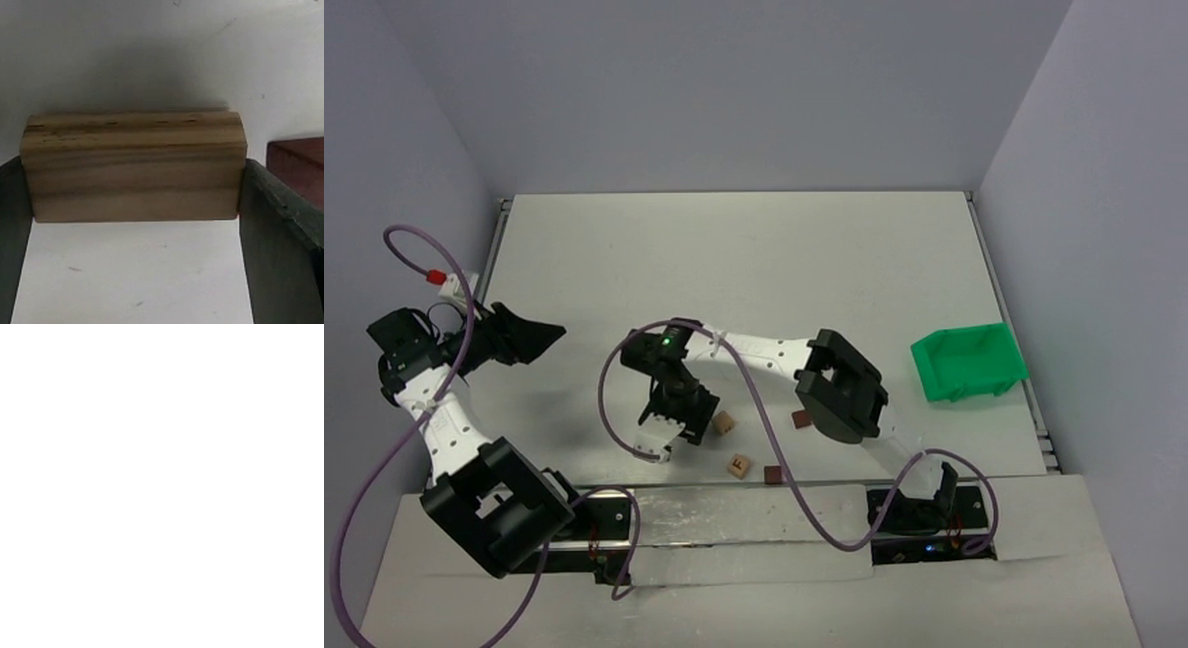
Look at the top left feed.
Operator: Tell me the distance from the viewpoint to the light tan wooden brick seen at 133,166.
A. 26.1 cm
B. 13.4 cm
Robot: B
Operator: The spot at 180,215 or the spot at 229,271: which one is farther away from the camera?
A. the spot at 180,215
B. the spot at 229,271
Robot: B
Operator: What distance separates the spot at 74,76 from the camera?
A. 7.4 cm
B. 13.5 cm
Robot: B
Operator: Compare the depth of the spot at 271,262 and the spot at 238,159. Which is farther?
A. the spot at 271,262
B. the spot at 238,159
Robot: B
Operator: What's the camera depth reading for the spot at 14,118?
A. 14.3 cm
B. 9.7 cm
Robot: A
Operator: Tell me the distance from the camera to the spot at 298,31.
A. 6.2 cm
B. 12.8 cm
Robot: B
